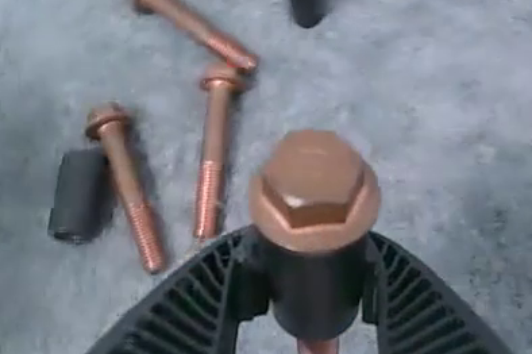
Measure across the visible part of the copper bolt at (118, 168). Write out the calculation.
Physical size ≈ 6.9 cm
Opposite edges: (103, 106), (141, 263)
Size in pixels = √((141 - 103)² + (263 - 106)²) = 162 px
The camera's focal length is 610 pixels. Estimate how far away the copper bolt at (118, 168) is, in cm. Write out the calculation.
Distance = focal length · physical size / size in pixels = 610 · 6.9 / 162 = 26.0 cm
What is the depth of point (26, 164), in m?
0.27
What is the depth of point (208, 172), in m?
0.25
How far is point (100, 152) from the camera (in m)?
0.25
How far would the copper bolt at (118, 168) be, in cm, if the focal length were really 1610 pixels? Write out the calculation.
Distance = focal length · physical size / size in pixels = 1610 · 6.9 / 162 = 68.6 cm
